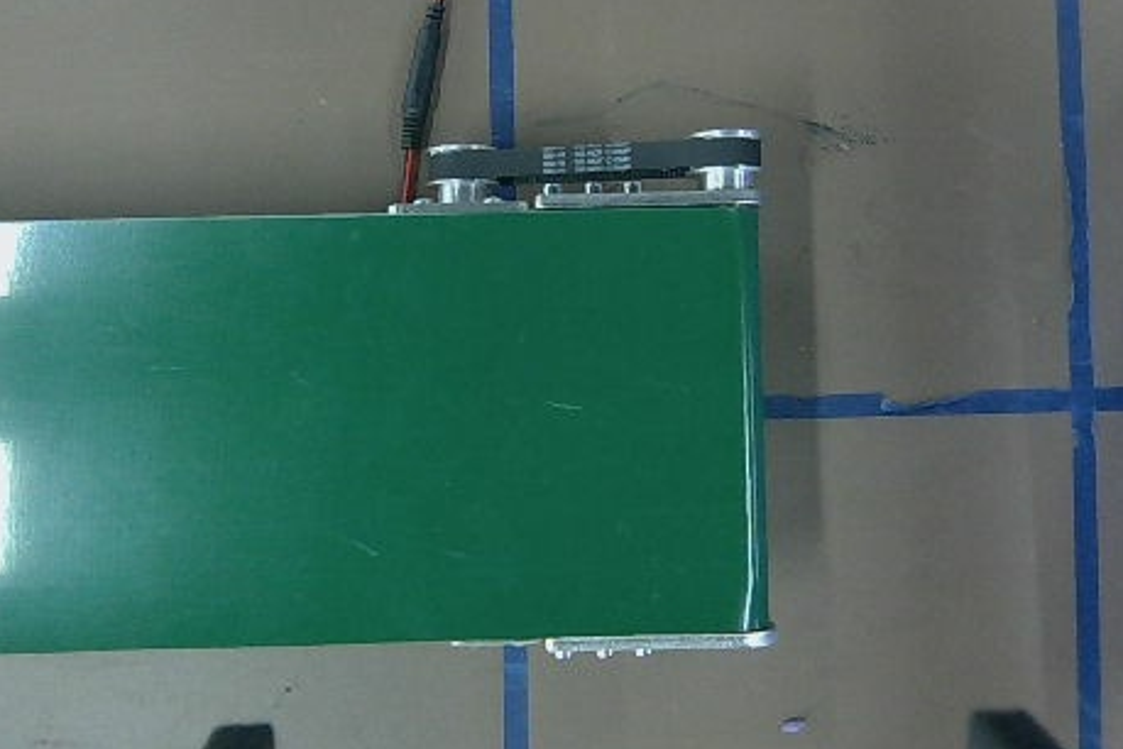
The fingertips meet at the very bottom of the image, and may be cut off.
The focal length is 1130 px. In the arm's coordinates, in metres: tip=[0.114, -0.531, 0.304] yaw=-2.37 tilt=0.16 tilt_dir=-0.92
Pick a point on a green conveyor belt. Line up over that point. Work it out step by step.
Green conveyor belt: pixel (228, 449)
Where the gripper would land: (554, 534)
Error right in the image: about -0.114 m
Error up in the image: about 0.032 m
Image right, in the arm's axes = (cos(yaw), sin(yaw)) = (cos(-2.37), sin(-2.37)) = (-0.717, -0.697)
Image up, in the arm's axes = (-sin(yaw), cos(yaw)) = (0.697, -0.717)
Move = error right * image right + error up * image up = -0.114 * (-0.717, -0.697) + 0.032 * (0.697, -0.717) = (0.104, 0.057) m
Goal = tip + move = (0.114, -0.531) + (0.104, 0.057) = (0.218, -0.474) m
Length of the move = sqrt(0.104^2 + 0.057^2) = 0.119 m
Lined up to begin with (within 0.02 m)? 0.119 >= 0.02, so no
